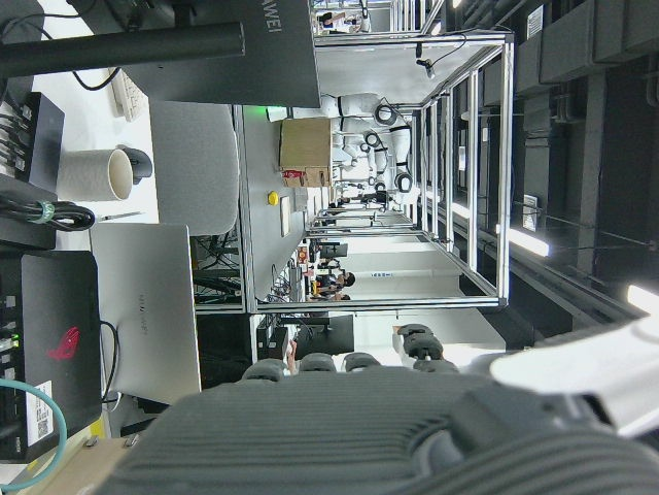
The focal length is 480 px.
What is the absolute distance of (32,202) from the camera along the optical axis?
627 mm

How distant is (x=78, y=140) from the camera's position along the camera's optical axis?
82.4 cm

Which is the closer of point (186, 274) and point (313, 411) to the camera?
point (313, 411)

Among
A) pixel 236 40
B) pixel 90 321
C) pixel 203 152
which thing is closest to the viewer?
pixel 236 40

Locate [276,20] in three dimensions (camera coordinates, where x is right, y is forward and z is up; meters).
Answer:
(-0.073, 0.637, 0.308)

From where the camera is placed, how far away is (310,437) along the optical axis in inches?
3.67

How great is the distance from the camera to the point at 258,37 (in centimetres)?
67.3

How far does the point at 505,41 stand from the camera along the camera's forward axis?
1.864 metres

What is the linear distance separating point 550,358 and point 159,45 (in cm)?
57.3

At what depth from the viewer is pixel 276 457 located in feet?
0.296

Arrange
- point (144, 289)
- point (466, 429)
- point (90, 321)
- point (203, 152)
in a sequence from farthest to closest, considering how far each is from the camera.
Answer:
1. point (203, 152)
2. point (144, 289)
3. point (90, 321)
4. point (466, 429)

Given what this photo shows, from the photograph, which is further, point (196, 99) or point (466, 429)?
point (196, 99)

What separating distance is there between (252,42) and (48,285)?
0.448 m

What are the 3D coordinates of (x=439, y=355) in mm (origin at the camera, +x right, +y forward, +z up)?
(38, 169, -37)

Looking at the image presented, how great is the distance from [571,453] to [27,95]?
0.858 meters

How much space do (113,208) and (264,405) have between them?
92.4 cm

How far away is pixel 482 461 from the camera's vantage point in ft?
0.227

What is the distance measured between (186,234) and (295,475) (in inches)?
30.63

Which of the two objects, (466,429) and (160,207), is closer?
(466,429)

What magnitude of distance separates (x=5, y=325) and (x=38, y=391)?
9.7 centimetres

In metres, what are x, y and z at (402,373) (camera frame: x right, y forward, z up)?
(0.018, 0.118, -0.030)

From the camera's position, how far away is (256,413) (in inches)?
4.12

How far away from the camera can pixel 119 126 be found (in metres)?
0.934
